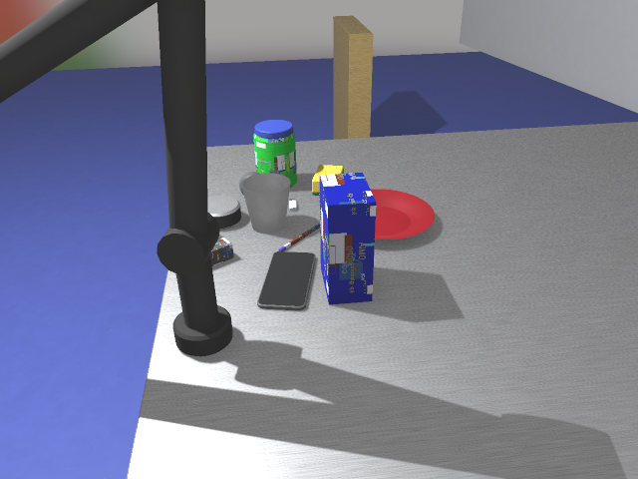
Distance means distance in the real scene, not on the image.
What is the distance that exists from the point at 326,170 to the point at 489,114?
2941 mm

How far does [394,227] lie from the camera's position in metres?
1.035

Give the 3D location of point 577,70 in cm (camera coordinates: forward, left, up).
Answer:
(424.6, -198.1, 129.4)

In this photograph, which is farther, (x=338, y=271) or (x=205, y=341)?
(x=338, y=271)

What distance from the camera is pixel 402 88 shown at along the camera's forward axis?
4.381 meters

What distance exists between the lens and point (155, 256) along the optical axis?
2.294 meters

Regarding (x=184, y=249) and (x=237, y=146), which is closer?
(x=184, y=249)

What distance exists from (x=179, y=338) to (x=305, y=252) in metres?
0.291

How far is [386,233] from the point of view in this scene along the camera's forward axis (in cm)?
101.7

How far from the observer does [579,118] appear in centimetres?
370.1

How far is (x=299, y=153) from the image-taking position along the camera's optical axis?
136.7 centimetres

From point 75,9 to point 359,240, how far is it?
1.465 feet

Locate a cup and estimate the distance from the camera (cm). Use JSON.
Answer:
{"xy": [266, 205], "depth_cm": 98.7}

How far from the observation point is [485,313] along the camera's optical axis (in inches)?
32.16

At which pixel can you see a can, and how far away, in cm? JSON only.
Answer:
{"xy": [224, 211], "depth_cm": 103.4}

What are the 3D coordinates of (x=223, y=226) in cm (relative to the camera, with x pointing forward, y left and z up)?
(103.7, 17.8, 2.5)

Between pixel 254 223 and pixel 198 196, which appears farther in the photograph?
pixel 254 223

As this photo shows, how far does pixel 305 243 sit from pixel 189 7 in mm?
525

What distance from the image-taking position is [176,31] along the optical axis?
0.544m
